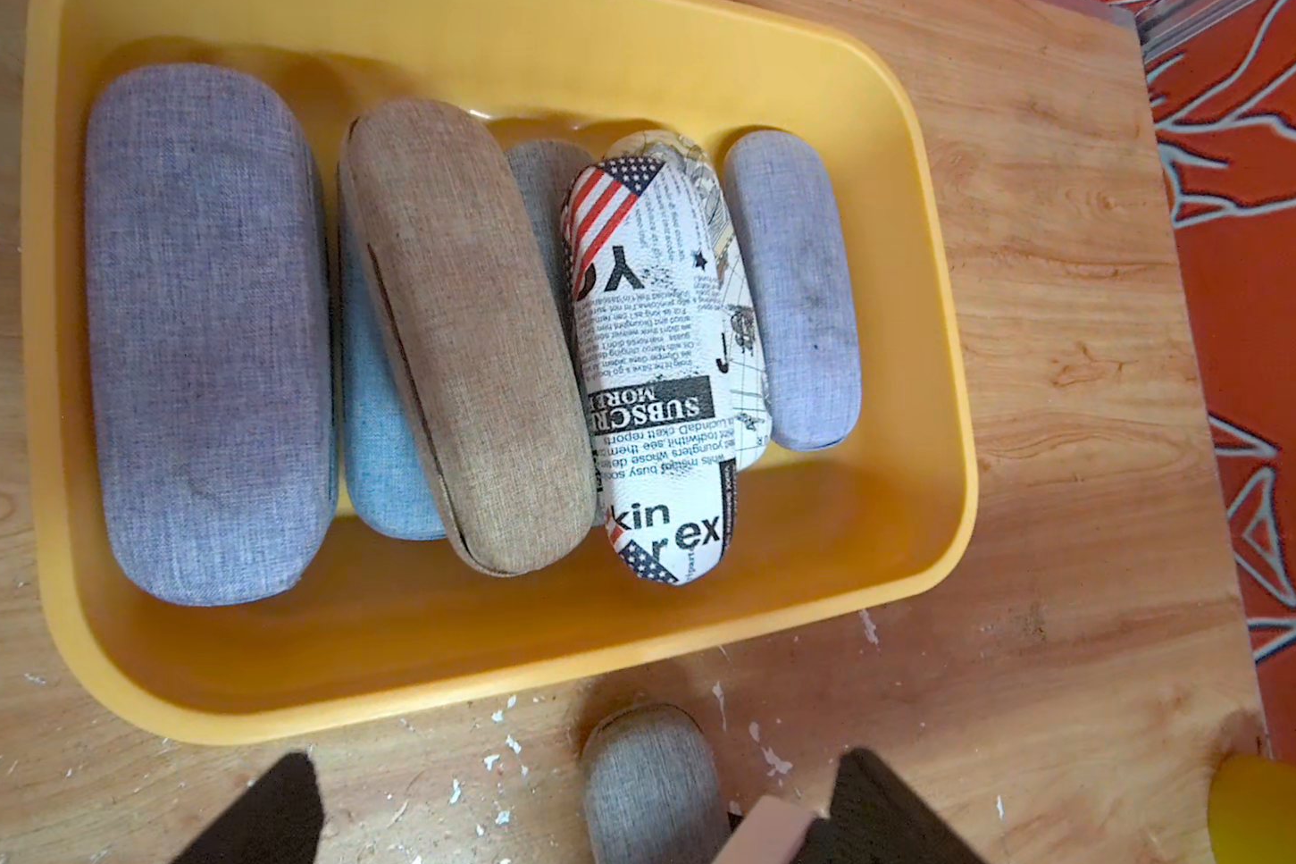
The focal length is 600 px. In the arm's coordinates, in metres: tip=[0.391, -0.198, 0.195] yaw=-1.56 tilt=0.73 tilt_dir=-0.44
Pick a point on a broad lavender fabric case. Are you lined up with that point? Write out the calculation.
Broad lavender fabric case: pixel (207, 274)
Where the gripper would land if lowered vertically: (450, 672)
Gap right in the picture ≈ -0.079 m
Gap up in the picture ≈ 0.113 m
Picture right, in the arm's axes = (cos(yaw), sin(yaw)) = (cos(-1.56), sin(-1.56)) = (0.011, -1.000)
Picture up, in the arm's axes = (-sin(yaw), cos(yaw)) = (1.000, 0.011)
Move = gap right * picture right + gap up * picture up = -0.079 * (0.011, -1.000) + 0.113 * (1.000, 0.011) = (0.112, 0.080) m
New position = tip + move = (0.391, -0.198) + (0.112, 0.080) = (0.503, -0.118) m
Distance to move = sqrt(0.112^2 + 0.080^2) = 0.138 m
Lined up (within 0.02 m)? 0.138 >= 0.02, so no
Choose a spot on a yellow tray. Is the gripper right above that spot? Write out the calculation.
Yellow tray: pixel (362, 14)
Where the gripper would land if lowered vertically: (450, 672)
Gap right in the picture ≈ -0.040 m
Gap up in the picture ≈ 0.224 m
Picture right, in the arm's axes = (cos(yaw), sin(yaw)) = (cos(-1.56), sin(-1.56)) = (0.011, -1.000)
Picture up, in the arm's axes = (-sin(yaw), cos(yaw)) = (1.000, 0.011)
Move = gap right * picture right + gap up * picture up = -0.040 * (0.011, -1.000) + 0.224 * (1.000, 0.011) = (0.224, 0.042) m
New position = tip + move = (0.391, -0.198) + (0.224, 0.042) = (0.615, -0.156) m
Distance to move = sqrt(0.224^2 + 0.042^2) = 0.228 m
Lined up (within 0.02 m)? 0.228 >= 0.02, so no
